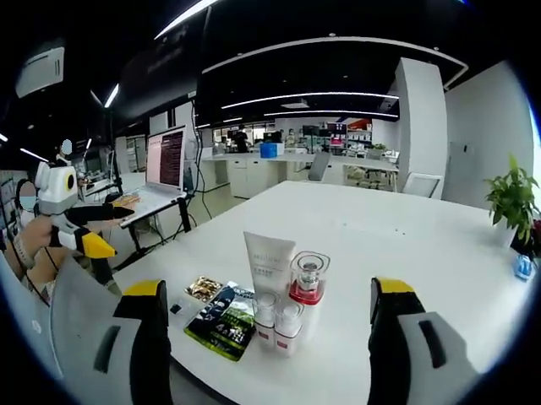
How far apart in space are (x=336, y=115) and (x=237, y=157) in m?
3.696

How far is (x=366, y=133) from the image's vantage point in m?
4.624

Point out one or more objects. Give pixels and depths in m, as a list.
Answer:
- laptop (165, 160): 0.585 m
- white tube (269, 257): 0.189 m

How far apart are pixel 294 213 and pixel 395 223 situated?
41.3 cm

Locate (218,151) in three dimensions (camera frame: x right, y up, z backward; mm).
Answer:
(-1191, 1215, -4022)

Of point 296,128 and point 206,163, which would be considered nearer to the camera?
point 206,163

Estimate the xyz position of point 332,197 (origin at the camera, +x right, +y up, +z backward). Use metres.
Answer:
(0.335, 0.027, -0.891)

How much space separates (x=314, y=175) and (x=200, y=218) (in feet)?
5.582

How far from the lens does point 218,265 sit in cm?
41.6

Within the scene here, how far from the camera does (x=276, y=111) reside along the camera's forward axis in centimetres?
515.9

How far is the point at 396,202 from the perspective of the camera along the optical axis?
0.750 meters

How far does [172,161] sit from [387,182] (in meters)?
3.794

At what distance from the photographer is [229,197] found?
3.348 m

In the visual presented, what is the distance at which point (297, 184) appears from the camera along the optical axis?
1.164 m

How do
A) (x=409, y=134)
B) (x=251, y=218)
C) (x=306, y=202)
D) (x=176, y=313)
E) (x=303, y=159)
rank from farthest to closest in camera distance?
(x=303, y=159) → (x=409, y=134) → (x=306, y=202) → (x=251, y=218) → (x=176, y=313)

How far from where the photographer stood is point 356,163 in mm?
2336

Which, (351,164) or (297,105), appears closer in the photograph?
(351,164)

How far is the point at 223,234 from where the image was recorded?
571 millimetres
